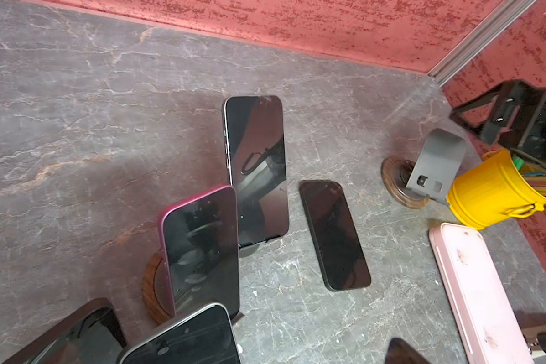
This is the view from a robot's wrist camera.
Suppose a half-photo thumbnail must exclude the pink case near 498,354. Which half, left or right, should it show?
left
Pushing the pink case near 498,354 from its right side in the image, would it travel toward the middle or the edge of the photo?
the middle
